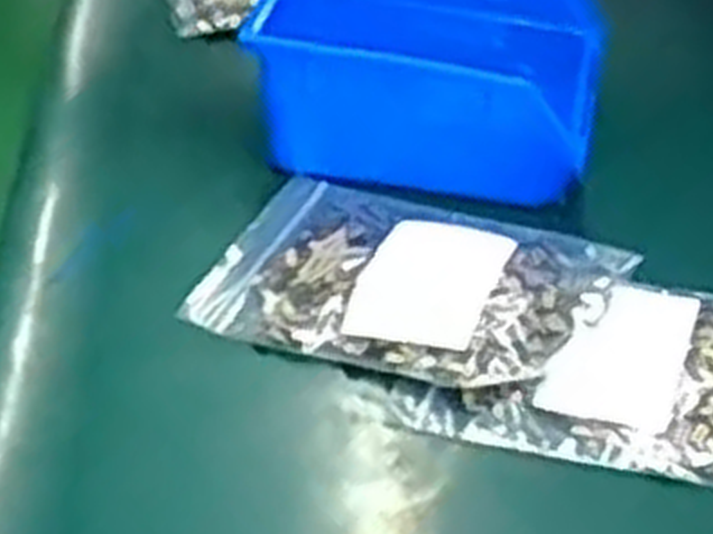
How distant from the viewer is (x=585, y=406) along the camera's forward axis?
49.9 centimetres

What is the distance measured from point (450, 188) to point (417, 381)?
0.376ft

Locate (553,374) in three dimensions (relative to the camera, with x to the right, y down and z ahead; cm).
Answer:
(7.2, 4.0, 50.9)

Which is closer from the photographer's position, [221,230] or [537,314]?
[537,314]

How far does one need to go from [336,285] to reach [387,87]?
8.3 centimetres

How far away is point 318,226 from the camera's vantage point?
58.3cm

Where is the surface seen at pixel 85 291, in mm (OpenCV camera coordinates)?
(-98, 9, 541)

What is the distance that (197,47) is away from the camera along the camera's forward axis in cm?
68.0

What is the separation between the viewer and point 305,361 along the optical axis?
528 millimetres

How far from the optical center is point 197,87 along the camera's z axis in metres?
0.661

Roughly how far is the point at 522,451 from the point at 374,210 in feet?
0.441

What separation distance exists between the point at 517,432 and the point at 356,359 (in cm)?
6.6

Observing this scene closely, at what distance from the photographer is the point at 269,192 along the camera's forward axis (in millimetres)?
605

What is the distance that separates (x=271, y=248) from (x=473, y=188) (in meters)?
0.088

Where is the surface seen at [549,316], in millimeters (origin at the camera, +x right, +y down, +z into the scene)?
(73, 19, 527)

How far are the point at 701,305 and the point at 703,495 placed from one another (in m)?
0.082

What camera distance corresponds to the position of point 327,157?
0.599m

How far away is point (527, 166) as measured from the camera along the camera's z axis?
0.575 meters

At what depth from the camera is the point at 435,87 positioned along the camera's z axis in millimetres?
558
